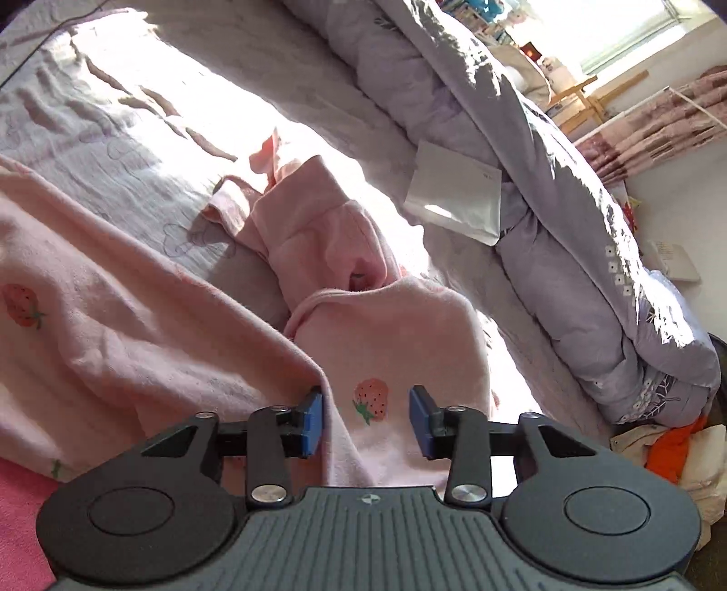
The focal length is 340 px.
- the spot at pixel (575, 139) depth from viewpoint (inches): 57.3
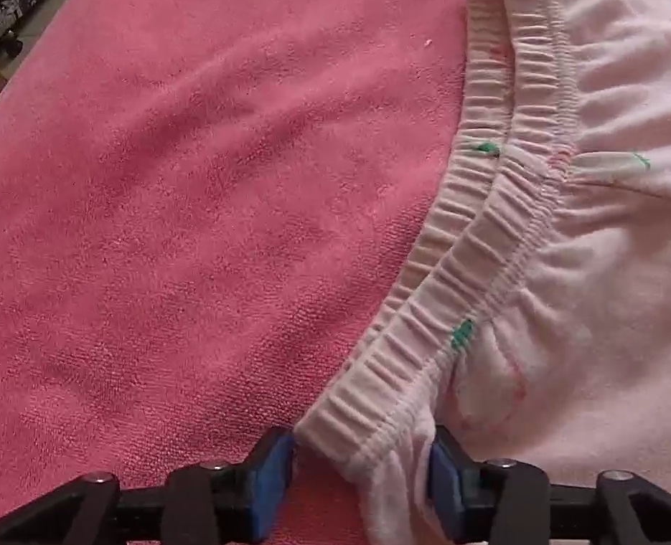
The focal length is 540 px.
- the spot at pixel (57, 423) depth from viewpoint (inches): 6.2
